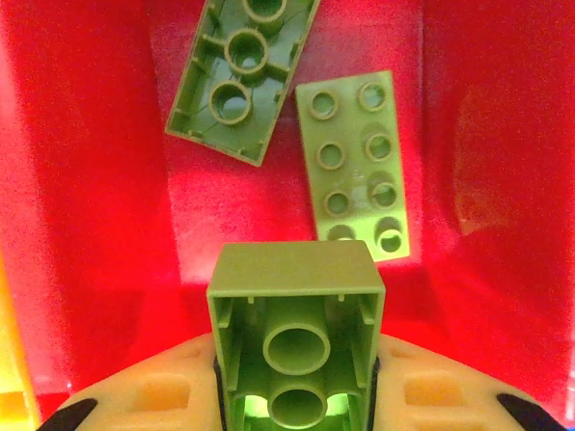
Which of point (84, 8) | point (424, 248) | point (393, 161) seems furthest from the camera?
point (424, 248)

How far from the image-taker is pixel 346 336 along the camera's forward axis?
8.1 centimetres

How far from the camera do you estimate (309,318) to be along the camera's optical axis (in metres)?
0.07

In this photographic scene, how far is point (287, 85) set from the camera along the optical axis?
0.383 ft

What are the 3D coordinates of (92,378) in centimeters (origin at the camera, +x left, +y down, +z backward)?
(4.5, 3.7, -8.5)

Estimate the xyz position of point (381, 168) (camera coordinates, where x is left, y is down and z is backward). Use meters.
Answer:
(-0.031, -0.016, -0.125)

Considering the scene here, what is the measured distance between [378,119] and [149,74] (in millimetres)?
79

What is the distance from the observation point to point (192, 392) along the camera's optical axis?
2.60 inches

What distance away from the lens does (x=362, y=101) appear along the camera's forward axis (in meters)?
0.12

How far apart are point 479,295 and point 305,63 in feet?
0.32

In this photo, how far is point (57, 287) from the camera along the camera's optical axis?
7.6 centimetres

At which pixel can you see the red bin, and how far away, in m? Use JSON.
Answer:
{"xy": [84, 199], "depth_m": 0.088}

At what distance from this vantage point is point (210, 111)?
0.12 m

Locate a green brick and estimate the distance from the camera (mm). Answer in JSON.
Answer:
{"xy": [297, 305], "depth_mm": 74}

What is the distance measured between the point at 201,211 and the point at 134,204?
0.110 ft

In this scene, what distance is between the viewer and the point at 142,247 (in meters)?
0.12

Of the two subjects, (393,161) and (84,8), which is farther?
(393,161)

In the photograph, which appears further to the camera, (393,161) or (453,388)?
(393,161)

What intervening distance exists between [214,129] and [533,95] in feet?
0.29
